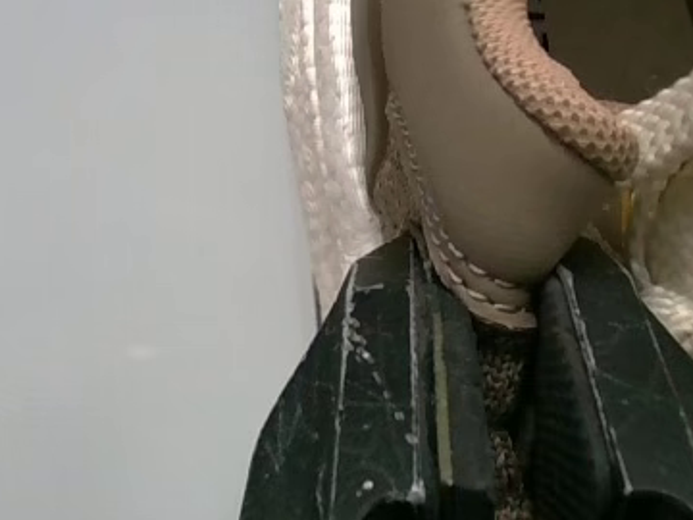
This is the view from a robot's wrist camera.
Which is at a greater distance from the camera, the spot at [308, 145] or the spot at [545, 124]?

The spot at [308, 145].

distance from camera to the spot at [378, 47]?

Around 3.4 inches.

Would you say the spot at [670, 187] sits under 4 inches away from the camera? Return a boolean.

True

